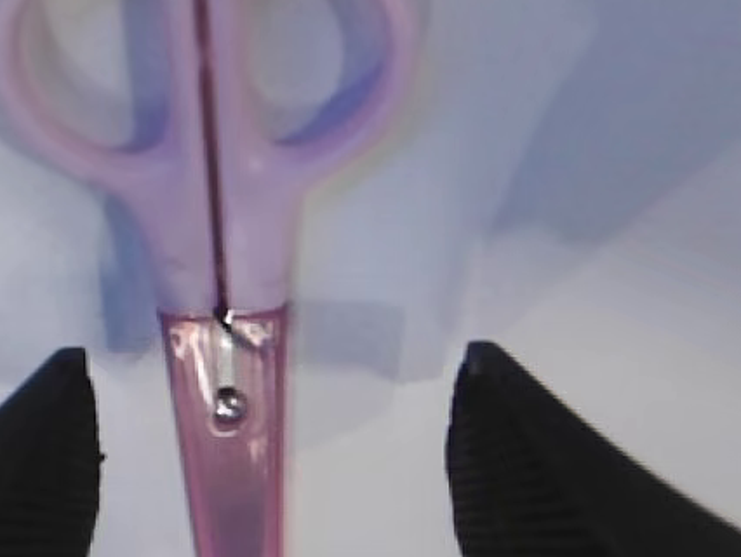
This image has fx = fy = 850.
To touch the pink scissors @ (220, 329), the robot must shift its gripper 0.7 cm to the left, 0.3 cm up and 0.6 cm forward.
